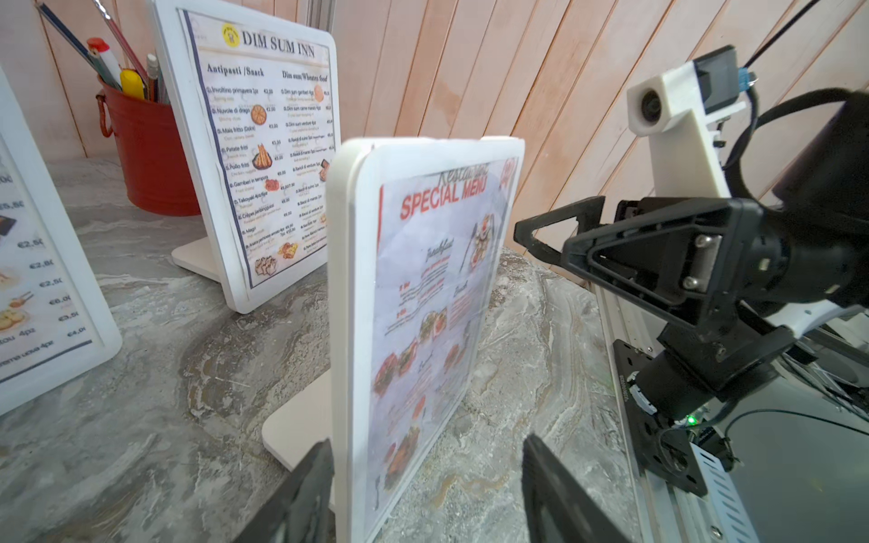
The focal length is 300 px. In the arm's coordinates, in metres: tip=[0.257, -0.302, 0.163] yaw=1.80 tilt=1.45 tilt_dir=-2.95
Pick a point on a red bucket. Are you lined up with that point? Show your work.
Red bucket: at (150, 155)
Where the gripper would land if it went straight down: below the picture
Gap right in the picture ≈ -0.272 m
Gap up in the picture ≈ 0.273 m
Picture right, in the arm's axes = (cos(yaw), sin(yaw)) = (cos(1.80), sin(1.80)) = (-0.227, 0.974)
Picture up, in the arm's axes = (-sin(yaw), cos(yaw)) = (-0.974, -0.227)
Move = gap right × picture right + gap up × picture up = -0.272 × (-0.227, 0.974) + 0.273 × (-0.974, -0.227) = (-0.204, -0.327) m
Target = tip + move = (0.257, -0.302) + (-0.204, -0.327) = (0.053, -0.629) m
Length of the move = √((-0.204)² + (-0.327)²) = 0.385 m
Lined up (within 0.02 m)? 0.385 ≥ 0.02, so no
